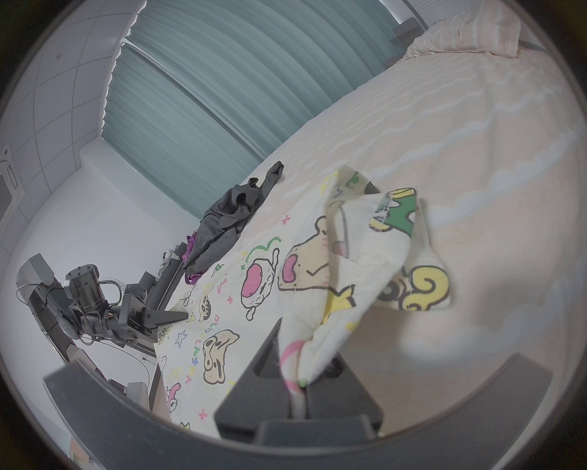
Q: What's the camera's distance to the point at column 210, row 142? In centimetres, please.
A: 141.0
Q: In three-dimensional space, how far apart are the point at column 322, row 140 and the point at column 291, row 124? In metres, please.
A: 1.144
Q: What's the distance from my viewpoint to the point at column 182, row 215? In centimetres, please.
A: 212.3
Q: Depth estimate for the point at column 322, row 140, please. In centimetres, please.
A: 37.0
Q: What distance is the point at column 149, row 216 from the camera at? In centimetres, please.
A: 173.1
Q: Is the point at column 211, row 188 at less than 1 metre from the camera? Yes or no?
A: No.
